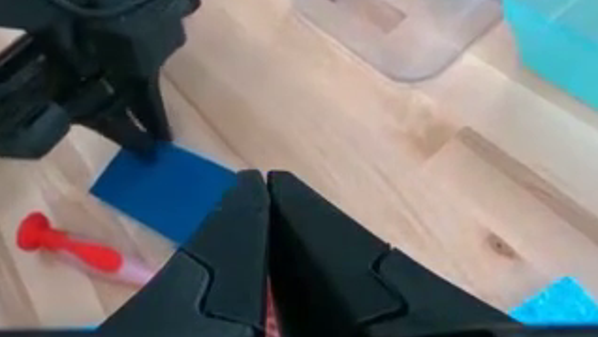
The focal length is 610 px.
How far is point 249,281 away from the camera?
69 mm

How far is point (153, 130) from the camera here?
0.45 m

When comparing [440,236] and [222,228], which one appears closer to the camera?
[222,228]

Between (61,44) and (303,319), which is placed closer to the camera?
(303,319)

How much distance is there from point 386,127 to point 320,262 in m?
0.36

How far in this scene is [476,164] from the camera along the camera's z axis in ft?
1.30

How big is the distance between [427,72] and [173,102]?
19.9 centimetres

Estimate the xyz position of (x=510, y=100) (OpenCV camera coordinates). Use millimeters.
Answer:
(134, -45, 409)

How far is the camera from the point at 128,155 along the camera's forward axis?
46.1 centimetres

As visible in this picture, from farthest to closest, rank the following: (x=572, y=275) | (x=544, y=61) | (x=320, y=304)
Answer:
(x=544, y=61)
(x=572, y=275)
(x=320, y=304)

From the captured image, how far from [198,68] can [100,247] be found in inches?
6.62

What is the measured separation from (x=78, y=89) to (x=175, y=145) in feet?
0.34

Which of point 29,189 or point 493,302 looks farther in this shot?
point 29,189

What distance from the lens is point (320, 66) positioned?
0.47m

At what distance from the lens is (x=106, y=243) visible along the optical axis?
443 mm

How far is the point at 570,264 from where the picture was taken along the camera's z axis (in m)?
0.35

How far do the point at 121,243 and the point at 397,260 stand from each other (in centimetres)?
39.3

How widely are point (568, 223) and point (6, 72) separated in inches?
18.78

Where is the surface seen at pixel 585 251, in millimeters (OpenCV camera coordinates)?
(152, 43, 356)

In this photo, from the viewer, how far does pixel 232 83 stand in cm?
48.1

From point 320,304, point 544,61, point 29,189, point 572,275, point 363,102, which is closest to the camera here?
point 320,304

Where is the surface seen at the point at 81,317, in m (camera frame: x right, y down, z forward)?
(-0.151, 0.103, 0.420)

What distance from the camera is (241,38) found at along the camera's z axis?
1.648ft
